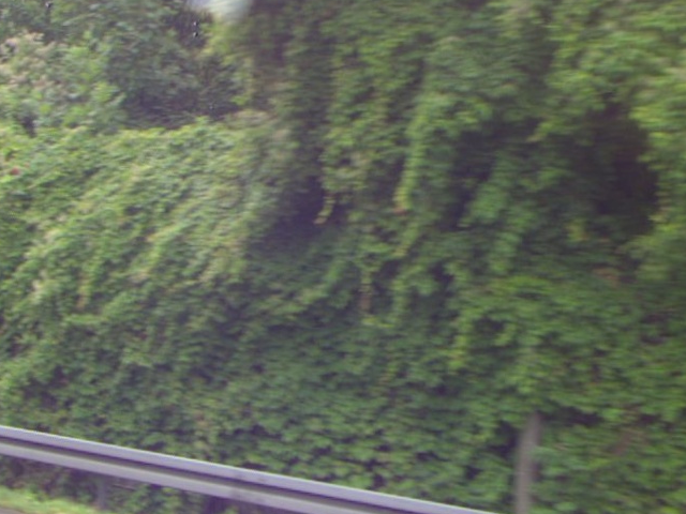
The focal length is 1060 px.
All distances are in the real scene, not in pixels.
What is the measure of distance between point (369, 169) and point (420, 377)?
2.11m

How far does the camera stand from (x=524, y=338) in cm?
1039

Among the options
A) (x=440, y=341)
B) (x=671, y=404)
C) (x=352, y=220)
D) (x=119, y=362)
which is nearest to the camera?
(x=671, y=404)

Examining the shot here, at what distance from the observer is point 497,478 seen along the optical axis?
10.8m

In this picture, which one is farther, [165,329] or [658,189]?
[165,329]

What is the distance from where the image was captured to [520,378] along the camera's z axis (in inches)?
401

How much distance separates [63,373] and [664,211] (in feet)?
24.7

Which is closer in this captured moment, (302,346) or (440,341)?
(440,341)

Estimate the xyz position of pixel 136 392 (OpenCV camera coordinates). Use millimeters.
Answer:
(-2506, 1573, 12596)

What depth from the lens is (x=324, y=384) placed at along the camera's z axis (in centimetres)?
1194

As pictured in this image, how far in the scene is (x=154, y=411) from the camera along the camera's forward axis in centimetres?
1242

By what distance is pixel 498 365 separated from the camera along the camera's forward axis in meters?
10.7

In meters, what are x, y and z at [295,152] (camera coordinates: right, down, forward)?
(-0.52, -1.04, 11.31)

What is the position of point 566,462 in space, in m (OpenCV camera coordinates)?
(2.10, 1.89, 10.30)

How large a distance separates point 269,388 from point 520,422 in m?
3.14

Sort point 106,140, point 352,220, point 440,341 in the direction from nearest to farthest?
point 440,341 → point 352,220 → point 106,140

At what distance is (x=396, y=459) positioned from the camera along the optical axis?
11.2m

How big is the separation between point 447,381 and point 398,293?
39.7 inches

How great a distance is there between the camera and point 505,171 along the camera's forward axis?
1011 centimetres

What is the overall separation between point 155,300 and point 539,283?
14.8ft

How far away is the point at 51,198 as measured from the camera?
44.5 feet

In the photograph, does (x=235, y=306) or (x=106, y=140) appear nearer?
(x=235, y=306)

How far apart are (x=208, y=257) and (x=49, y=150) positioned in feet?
11.9
